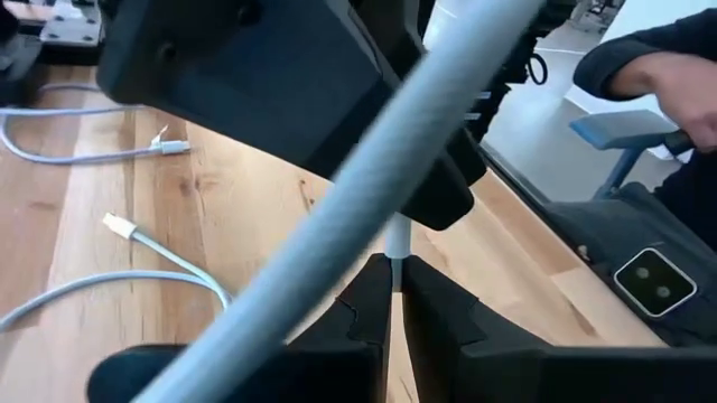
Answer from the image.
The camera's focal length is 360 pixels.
The point at x=613, y=310 is how far from the camera? 29.6 centimetres
does the camera sit more than 20 centimetres from the point at x=199, y=239 yes
How far do you reckon the point at x=174, y=24 is from the point at x=561, y=261? 35.0 centimetres
What's nearer the camera in this picture, the point at x=80, y=110 or the point at x=166, y=230? the point at x=166, y=230
